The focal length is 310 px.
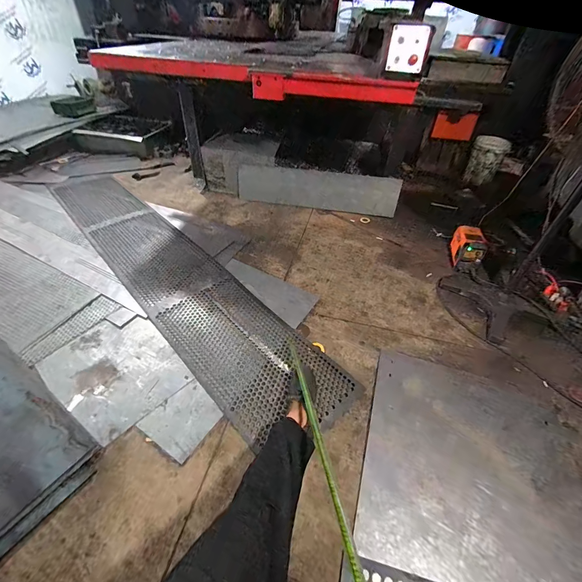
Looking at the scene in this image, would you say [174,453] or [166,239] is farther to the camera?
[166,239]

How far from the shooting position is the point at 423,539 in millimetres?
943

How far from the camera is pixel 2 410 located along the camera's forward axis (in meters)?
1.174

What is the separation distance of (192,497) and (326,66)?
2.312 m

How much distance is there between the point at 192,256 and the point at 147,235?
410 millimetres

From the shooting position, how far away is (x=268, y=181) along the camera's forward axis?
256.1 centimetres

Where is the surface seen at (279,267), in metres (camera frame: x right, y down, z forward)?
(-0.073, -0.145, 1.930)

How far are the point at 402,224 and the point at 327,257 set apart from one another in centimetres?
78.1

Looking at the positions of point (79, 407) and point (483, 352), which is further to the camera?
point (483, 352)

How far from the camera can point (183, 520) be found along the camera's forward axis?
0.957 metres

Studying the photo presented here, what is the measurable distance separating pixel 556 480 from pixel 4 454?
6.315ft

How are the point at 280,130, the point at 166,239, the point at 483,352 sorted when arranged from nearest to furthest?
1. the point at 483,352
2. the point at 166,239
3. the point at 280,130

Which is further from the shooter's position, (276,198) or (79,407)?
(276,198)

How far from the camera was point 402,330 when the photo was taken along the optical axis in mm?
1588

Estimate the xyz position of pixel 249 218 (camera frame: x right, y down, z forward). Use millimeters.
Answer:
(-322, -558, 2383)

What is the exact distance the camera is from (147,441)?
113.5 centimetres

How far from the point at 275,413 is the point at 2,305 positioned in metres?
1.532

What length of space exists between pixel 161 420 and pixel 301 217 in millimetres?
1723

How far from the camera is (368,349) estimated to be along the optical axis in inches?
58.36

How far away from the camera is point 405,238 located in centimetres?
226.9

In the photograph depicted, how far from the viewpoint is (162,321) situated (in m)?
1.547

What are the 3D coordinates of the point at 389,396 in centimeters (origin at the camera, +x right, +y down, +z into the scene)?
(40.4, 43.1, 125.8)

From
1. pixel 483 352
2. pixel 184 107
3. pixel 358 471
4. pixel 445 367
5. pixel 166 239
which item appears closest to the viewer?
pixel 358 471
